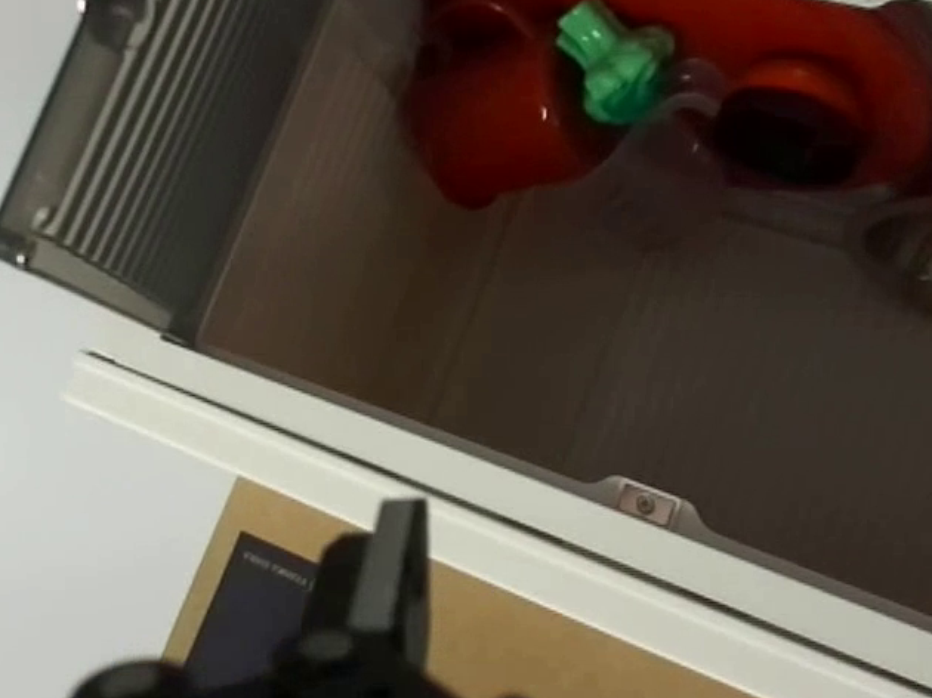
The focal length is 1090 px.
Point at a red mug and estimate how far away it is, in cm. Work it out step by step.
Location: (505, 133)
Endpoints: (438, 10), (539, 186)
Apparent span = sqrt((539 - 438)^2 + (186 - 10)^2) = 203 px
Real span ≈ 10.0 cm
Distance = focal length * real span / apparent span = 1090 * 10.0 / 203 = 53.7 cm
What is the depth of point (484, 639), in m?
0.386
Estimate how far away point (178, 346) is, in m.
0.414
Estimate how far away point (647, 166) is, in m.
0.574
